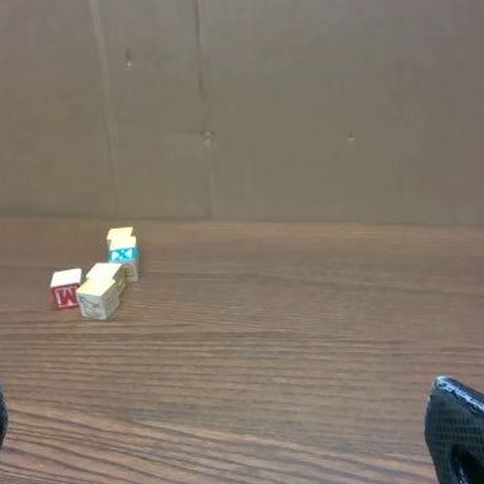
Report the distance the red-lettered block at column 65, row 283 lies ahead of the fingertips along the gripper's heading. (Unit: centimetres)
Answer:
32.3
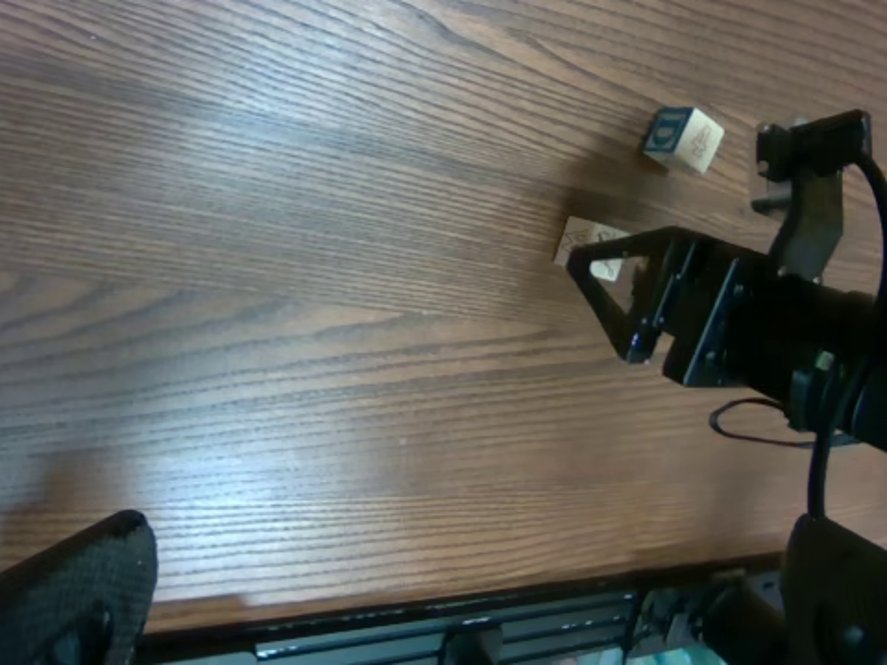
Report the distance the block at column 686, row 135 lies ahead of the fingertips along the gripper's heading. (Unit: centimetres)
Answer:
30.1
